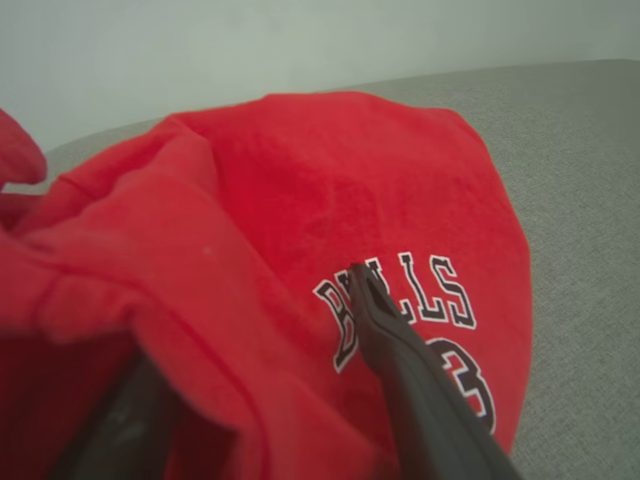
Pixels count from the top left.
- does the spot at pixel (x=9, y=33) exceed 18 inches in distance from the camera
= No.
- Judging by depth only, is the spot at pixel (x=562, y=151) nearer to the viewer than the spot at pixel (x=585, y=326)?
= No.
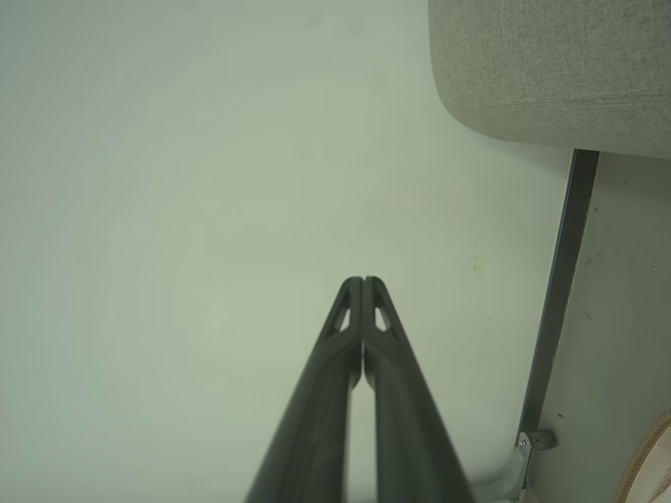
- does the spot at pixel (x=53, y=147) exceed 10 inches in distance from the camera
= Yes.
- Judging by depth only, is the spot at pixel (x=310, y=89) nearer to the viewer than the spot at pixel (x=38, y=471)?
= Yes.
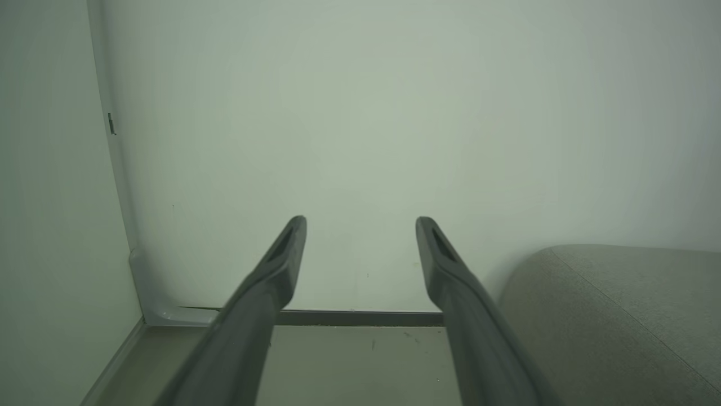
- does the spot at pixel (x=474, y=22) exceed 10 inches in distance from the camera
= Yes.
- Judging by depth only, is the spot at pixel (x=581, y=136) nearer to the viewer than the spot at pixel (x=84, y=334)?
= No.
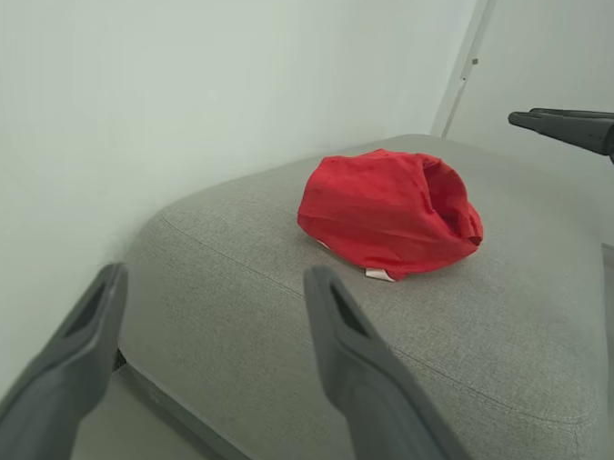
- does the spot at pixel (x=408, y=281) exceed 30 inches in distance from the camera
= No.
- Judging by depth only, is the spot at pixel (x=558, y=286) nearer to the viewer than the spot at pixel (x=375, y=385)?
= No.
